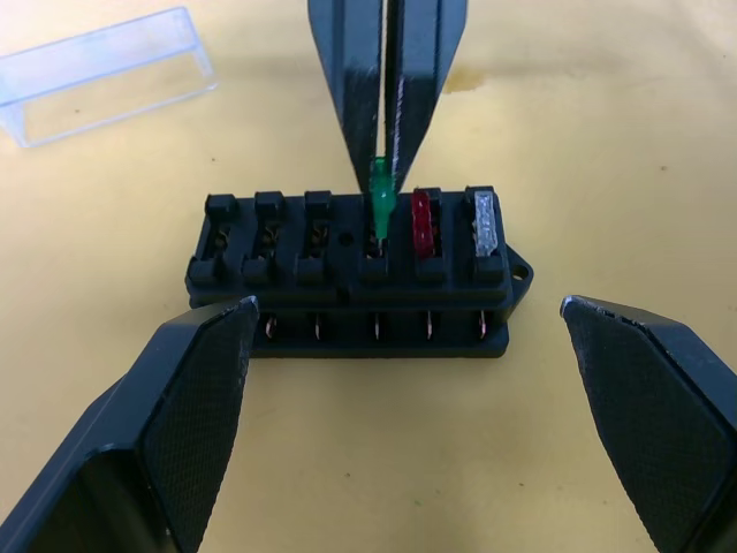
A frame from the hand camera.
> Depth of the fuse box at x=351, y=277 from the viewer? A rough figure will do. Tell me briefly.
Depth: 12 cm.
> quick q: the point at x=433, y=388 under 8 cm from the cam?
Nope.
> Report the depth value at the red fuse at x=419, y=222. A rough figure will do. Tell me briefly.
It's roughly 12 cm from the lens.
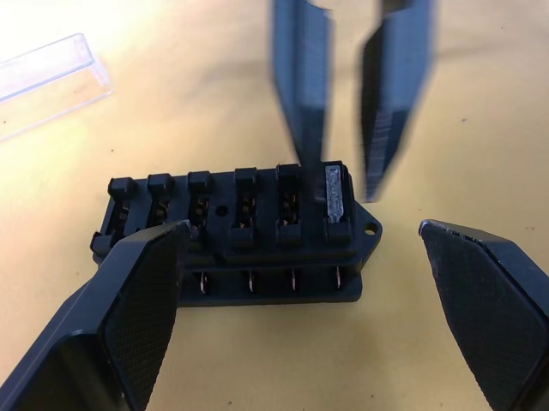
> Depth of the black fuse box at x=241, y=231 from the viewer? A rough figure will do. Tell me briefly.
Depth: 11 cm.
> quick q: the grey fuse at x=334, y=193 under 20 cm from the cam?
Yep.
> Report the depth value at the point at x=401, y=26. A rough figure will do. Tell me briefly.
It's roughly 8 cm from the lens.
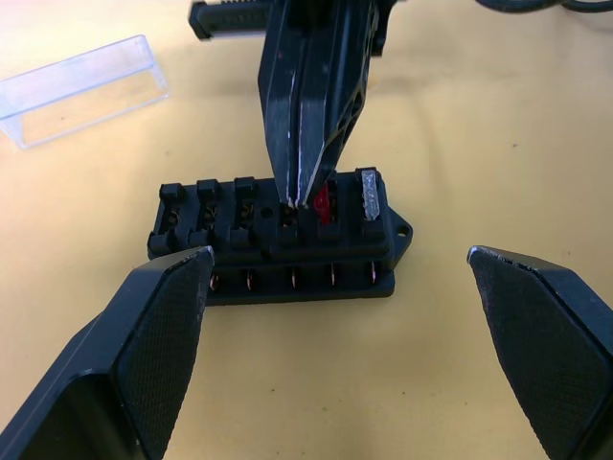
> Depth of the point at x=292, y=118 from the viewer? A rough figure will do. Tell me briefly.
Depth: 11 cm.
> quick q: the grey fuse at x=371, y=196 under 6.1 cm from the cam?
Nope.
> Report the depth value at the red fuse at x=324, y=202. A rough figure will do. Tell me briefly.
It's roughly 14 cm from the lens.
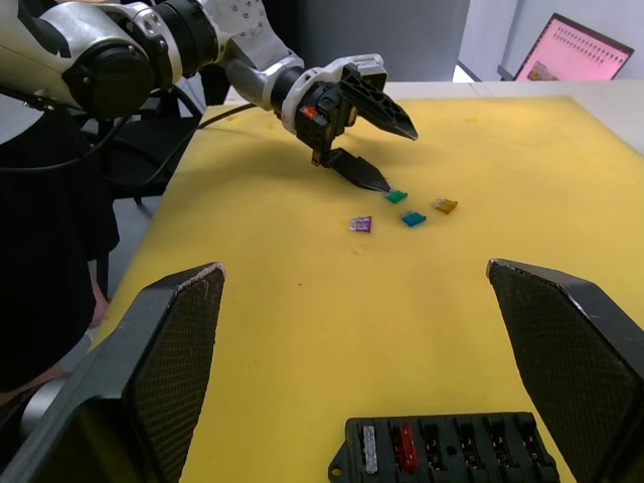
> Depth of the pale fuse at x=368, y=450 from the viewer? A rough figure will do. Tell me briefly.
Depth: 19 cm.
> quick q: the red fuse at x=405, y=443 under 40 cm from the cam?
Yep.
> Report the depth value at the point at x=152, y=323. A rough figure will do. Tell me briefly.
It's roughly 7 cm from the lens.
